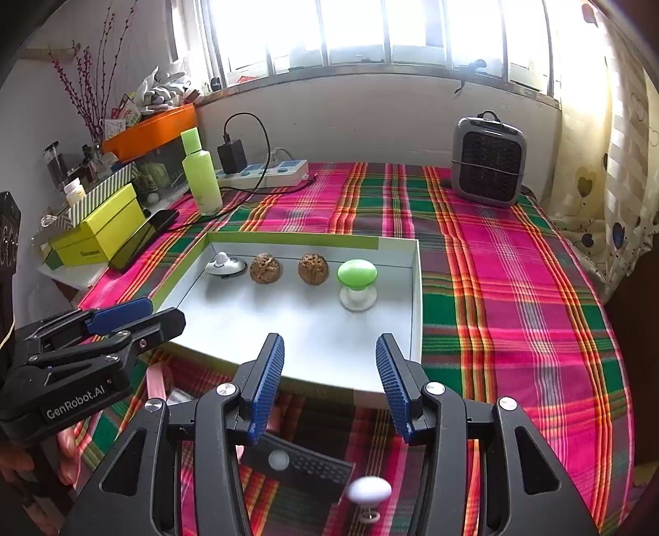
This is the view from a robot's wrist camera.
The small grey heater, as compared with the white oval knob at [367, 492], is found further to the right in the image.
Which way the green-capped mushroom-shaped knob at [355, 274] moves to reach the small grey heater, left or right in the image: right.
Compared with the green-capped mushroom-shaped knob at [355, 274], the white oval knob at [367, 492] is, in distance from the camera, closer.
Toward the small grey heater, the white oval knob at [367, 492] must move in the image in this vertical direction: up.
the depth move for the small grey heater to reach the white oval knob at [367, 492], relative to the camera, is closer
